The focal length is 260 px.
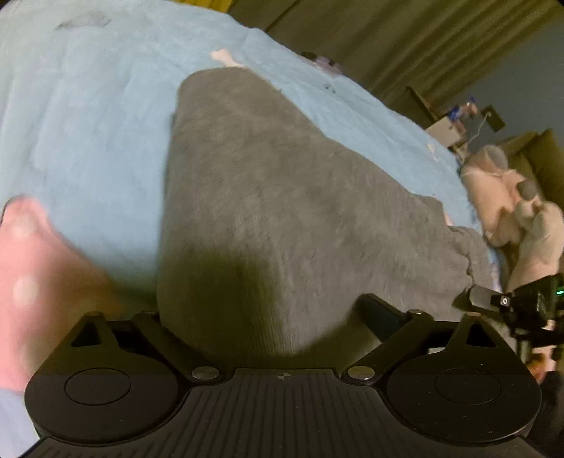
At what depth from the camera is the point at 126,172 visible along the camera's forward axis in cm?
12.4

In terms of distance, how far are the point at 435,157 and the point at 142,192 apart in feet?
2.06

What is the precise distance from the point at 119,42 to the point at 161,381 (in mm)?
263

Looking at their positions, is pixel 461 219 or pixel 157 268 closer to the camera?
pixel 157 268

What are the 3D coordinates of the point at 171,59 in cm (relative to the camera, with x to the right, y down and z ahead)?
(-10.2, -16.1, 17.9)

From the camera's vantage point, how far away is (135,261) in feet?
0.36

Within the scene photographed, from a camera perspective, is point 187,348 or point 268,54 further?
point 268,54

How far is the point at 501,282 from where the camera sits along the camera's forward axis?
0.51 m

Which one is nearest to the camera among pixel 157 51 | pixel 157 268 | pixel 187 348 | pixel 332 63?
pixel 187 348

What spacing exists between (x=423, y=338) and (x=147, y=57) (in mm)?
269

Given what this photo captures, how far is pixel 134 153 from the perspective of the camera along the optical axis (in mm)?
131

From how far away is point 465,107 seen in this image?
0.92 meters

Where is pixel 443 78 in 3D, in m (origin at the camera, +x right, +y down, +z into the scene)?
(0.843, -0.851, 1.008)

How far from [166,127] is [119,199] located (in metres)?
0.07

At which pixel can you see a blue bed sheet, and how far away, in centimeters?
(88, 116), 11.8 centimeters

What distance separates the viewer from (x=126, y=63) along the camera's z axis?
5.85 inches

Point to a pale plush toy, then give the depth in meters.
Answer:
(504, 197), 0.523 meters

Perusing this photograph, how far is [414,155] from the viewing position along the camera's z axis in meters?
0.44

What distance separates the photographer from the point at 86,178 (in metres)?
0.11
